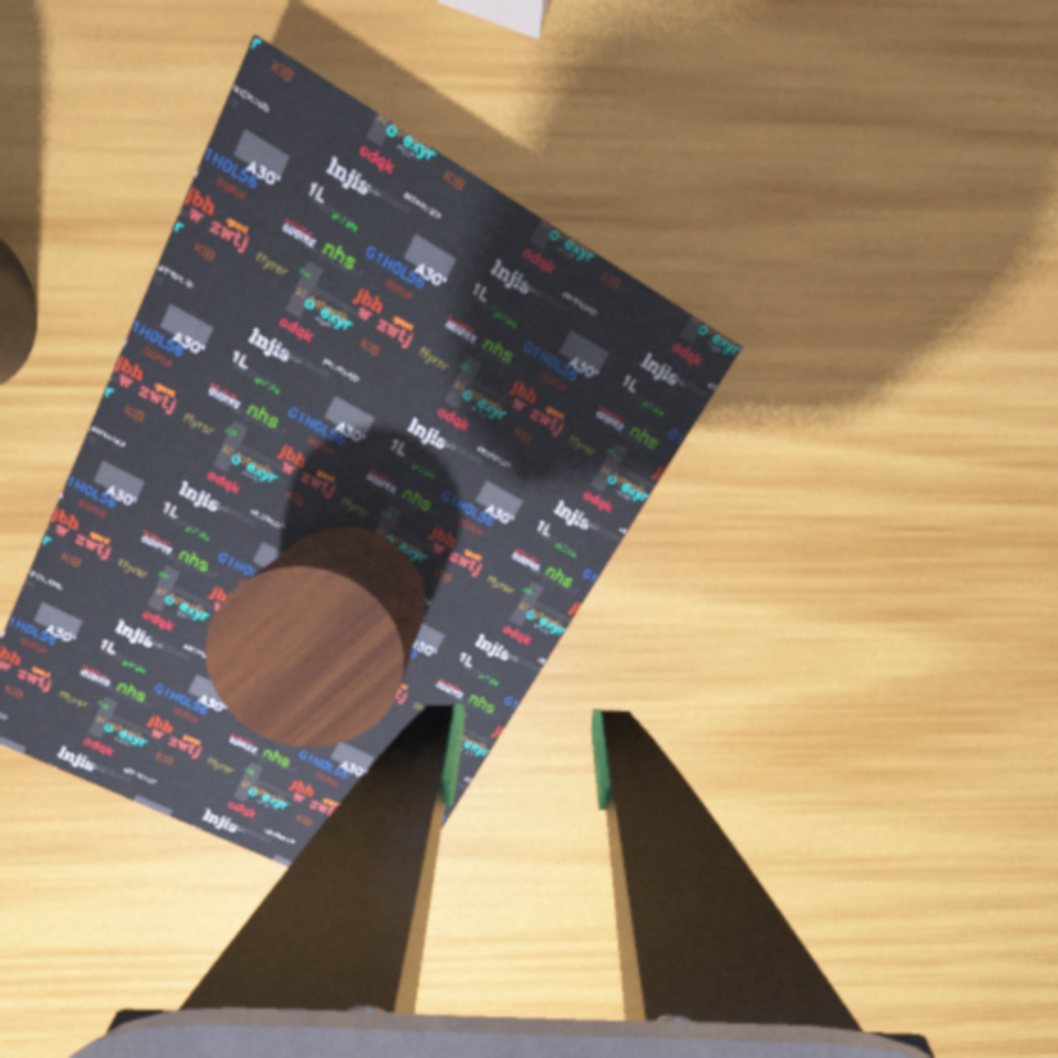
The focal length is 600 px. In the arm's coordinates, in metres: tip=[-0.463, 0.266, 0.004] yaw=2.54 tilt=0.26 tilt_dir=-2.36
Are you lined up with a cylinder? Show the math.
Cylinder: pixel (318, 637)
Spot straight below the gripper: (520, 608)
Error right in the picture ~ -0.053 m
Error up in the picture ~ 0.008 m, ignoring height (the point only appears below the landing spot because of the viewpoint)
Picture right, in the arm's axes = (cos(yaw), sin(yaw)) = (cos(2.54), sin(2.54)) = (-0.824, 0.566)
Picture up, in the arm's axes = (-sin(yaw), cos(yaw)) = (-0.566, -0.824)
Move = error right * picture right + error up * picture up = -0.053 * (-0.824, 0.566) + 0.008 * (-0.566, -0.824) = (0.039, -0.037) m
Target = tip + move = (-0.463, 0.266) + (0.039, -0.037) = (-0.424, 0.229) m
Length of the move = sqrt(0.039**2 + (-0.037)**2) = 0.054 m
Lined up (within 0.02 m)? 0.054 >= 0.02, so no
